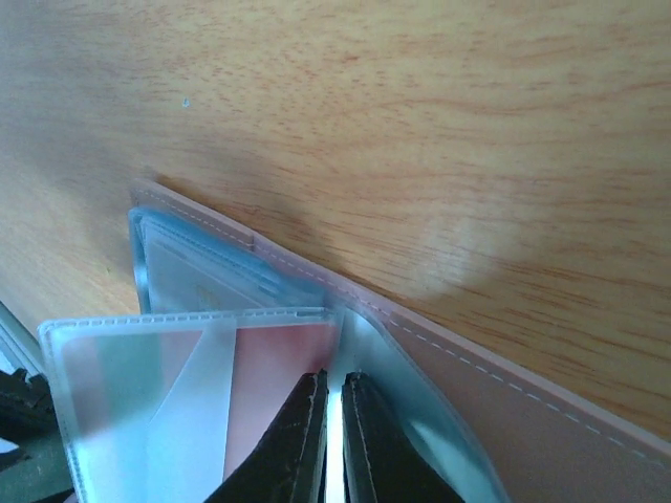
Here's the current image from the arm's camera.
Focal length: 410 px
What distance is point x=69, y=235 from the camera at? A rough figure will do. Reply in plain English.
Somewhere near 0.21 m.

Tell which is farther away: point x=293, y=385 or point x=131, y=198. Reply in plain English.
That's point x=131, y=198.

Identify the one closer to the camera: point x=585, y=337 or point x=207, y=48. Reply in plain English.
Point x=585, y=337 is nearer.

What's the straight distance from point x=131, y=198 over to point x=244, y=377? A rough figure will do. Reply in plain English.
That's roughly 0.09 m.

What's the distance to point x=244, y=377 from the camera position? A rough figure will do. Reply in plain English.
That's 0.10 m.

What is the depth value of point x=67, y=366? A rough figure will do. Reply in plain English.
It's 0.08 m away.

Between point x=293, y=385 and point x=585, y=337, how far is it? A rough figure will do. Reply in plain English.
That's roughly 0.06 m.

Please give distance of point x=207, y=48 from point x=67, y=366. A rough figure will do. Reply in plain English.
roughly 0.08 m

